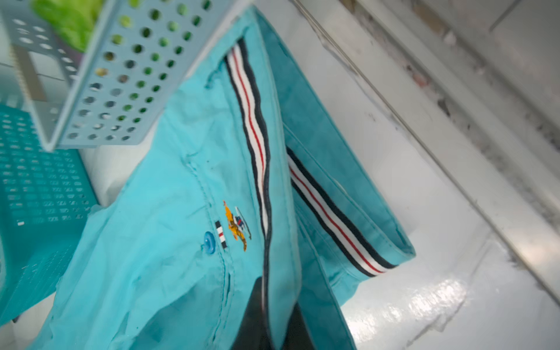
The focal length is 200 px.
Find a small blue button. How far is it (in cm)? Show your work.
Pixel: (208, 241)
Endpoints: (209, 232), (209, 254)
Span in the image = 254 - 232 = 22 px
Actual span ≈ 1.8 cm
Depth = focal length · actual span / span in the image = 200 · 1.8 / 22 = 16.4 cm
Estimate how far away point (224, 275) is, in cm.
15.9
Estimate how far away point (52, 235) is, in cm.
24.1
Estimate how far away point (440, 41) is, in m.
0.140
